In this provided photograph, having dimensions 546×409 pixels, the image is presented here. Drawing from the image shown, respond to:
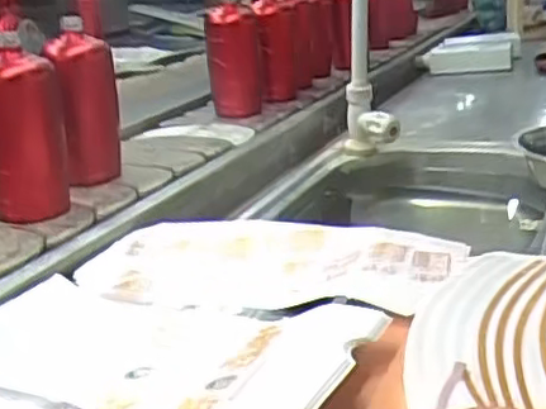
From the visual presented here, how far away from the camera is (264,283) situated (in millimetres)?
670

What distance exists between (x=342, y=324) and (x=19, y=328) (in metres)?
0.25

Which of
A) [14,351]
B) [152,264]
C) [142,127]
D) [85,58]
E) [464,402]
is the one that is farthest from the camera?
[142,127]

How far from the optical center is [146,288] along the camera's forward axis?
0.70m

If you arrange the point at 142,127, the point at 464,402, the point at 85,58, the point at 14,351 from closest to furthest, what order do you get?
the point at 464,402 < the point at 14,351 < the point at 85,58 < the point at 142,127

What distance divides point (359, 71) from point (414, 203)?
1.037 ft

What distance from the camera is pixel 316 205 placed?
3.406ft

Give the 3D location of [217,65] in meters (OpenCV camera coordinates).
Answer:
(-0.092, -0.230, 1.308)

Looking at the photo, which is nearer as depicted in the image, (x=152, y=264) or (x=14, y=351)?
(x=14, y=351)

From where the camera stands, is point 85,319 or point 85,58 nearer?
point 85,319

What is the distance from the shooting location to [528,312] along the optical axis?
55.5cm

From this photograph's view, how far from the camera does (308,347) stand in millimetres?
535

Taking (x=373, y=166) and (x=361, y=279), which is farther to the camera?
(x=373, y=166)

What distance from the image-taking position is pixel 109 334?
25.15 inches

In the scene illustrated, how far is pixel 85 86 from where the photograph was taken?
2.992 feet

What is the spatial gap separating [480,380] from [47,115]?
1.888 feet

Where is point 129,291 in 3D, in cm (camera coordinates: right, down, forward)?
(-12.4, 7.6, 69.5)

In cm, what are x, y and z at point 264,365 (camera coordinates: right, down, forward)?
(-0.6, 10.8, 52.8)

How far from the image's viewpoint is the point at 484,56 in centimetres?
177.5

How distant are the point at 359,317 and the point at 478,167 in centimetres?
57.6

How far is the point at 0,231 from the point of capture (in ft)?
2.74

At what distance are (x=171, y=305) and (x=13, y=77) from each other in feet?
1.09

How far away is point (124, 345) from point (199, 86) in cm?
121.1
